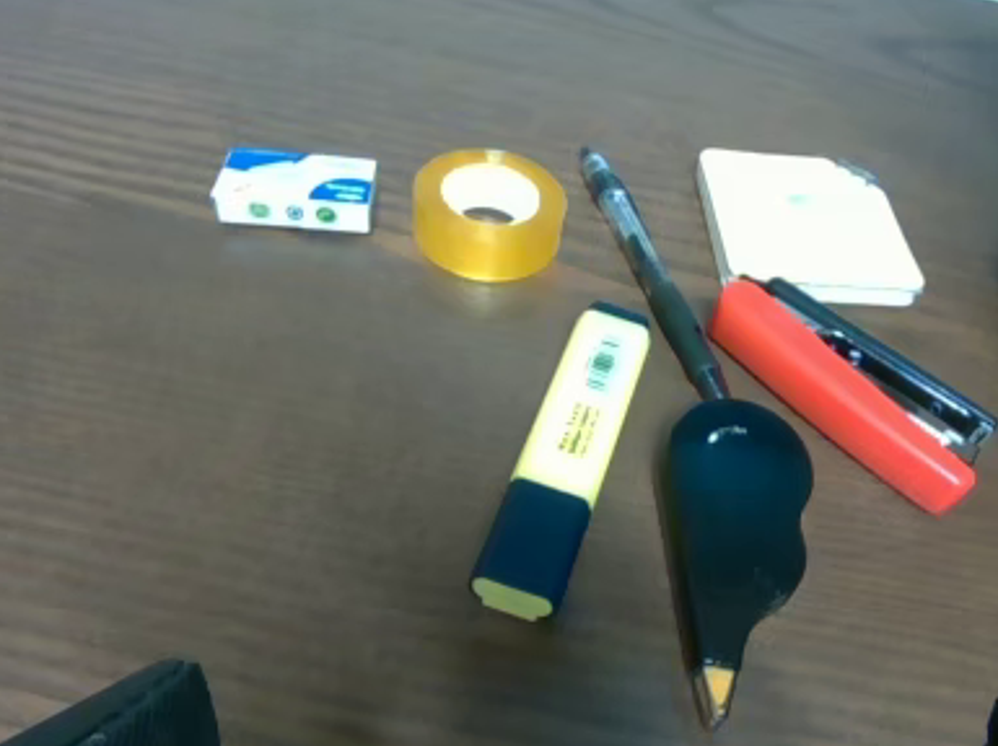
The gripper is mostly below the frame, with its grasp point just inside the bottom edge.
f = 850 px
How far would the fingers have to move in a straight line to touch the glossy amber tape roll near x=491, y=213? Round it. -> ~25 cm.
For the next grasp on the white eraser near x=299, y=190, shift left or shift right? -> Left.
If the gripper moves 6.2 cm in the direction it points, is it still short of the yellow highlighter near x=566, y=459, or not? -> Yes.
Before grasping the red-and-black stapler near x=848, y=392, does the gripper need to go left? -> No.
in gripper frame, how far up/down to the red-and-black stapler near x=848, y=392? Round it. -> 4 cm down.
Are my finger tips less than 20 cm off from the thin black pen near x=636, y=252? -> No.
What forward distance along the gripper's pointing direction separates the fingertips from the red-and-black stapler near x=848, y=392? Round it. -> ~18 cm.
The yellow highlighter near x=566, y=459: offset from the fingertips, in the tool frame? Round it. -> 1 cm left, 5 cm down, 14 cm forward.
